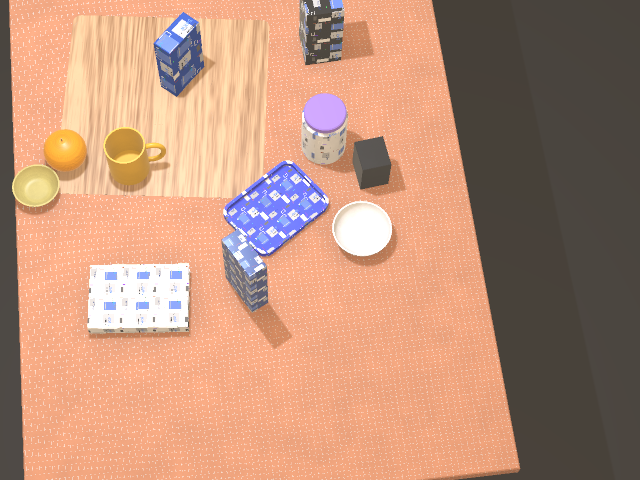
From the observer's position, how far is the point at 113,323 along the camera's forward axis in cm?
234.9

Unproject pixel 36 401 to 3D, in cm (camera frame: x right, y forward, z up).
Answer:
(-51.3, 231.5, -29.2)

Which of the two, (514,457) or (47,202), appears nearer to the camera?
(514,457)

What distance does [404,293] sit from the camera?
7.926ft

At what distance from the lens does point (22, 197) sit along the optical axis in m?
2.465

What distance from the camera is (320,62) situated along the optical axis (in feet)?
8.565

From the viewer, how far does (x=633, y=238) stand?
10.990 feet

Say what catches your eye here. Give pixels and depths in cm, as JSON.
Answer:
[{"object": "bowl", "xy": [362, 228], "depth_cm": 246.3}]

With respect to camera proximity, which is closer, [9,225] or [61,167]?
[61,167]

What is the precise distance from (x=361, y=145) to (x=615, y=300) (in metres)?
1.126

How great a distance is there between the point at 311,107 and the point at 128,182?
38.8 cm

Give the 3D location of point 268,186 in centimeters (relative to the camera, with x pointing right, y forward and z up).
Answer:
(-10.1, 249.6, 10.4)

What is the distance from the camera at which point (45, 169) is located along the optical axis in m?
2.479

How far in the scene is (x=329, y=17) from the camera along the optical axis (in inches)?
97.05

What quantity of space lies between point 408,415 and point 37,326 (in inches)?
27.73

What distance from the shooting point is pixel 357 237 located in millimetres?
2455

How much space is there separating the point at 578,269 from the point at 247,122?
3.784 feet
